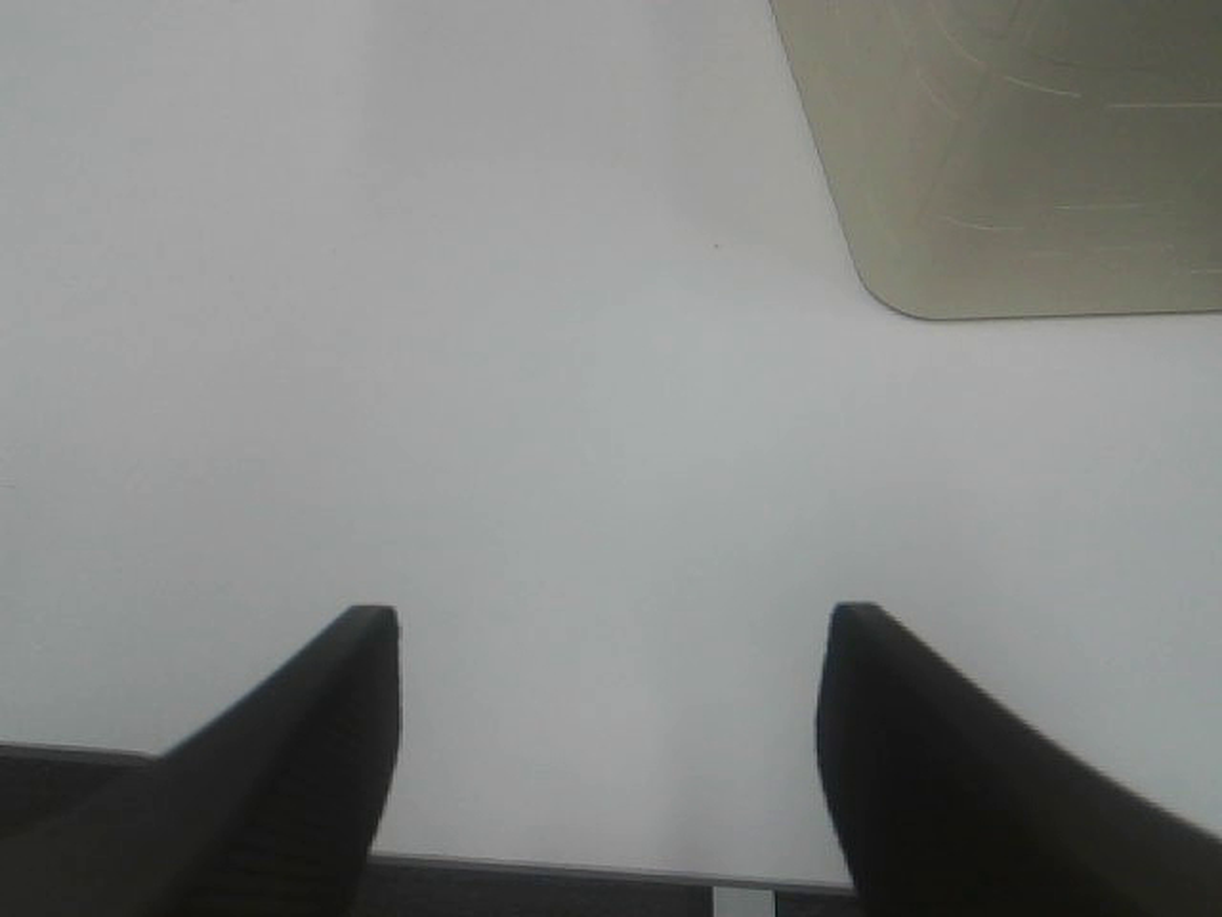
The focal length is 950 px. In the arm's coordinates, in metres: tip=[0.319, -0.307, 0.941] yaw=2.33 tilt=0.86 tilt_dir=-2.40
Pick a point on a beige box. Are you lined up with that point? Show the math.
Beige box: at (1032, 155)
Spot straight below the gripper: (578, 837)
Offset right in the picture ≈ 0.158 m
Offset up in the picture ≈ 0.219 m
Picture right, in the arm's axes = (cos(yaw), sin(yaw)) = (cos(2.33), sin(2.33)) = (-0.688, 0.725)
Picture up, in the arm's axes = (-sin(yaw), cos(yaw)) = (-0.725, -0.688)
Move = offset right * picture right + offset up * picture up = 0.158 * (-0.688, 0.725) + 0.219 * (-0.725, -0.688) = (-0.267, -0.036) m
New position = tip + move = (0.319, -0.307) + (-0.267, -0.036) = (0.052, -0.343) m
Length of the move = sqrt((-0.267)^2 + (-0.036)^2) = 0.269 m
Lined up (within 0.02 m)? 0.269 >= 0.02, so no
